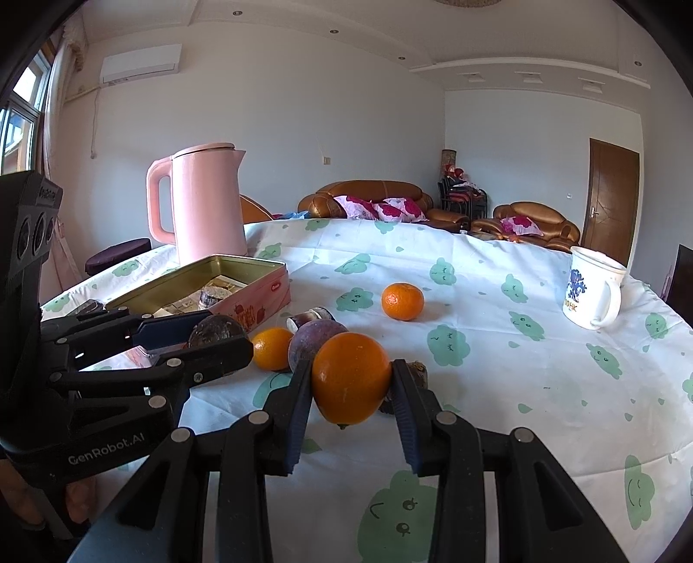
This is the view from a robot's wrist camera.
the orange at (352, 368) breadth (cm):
3
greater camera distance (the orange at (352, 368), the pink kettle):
pink kettle
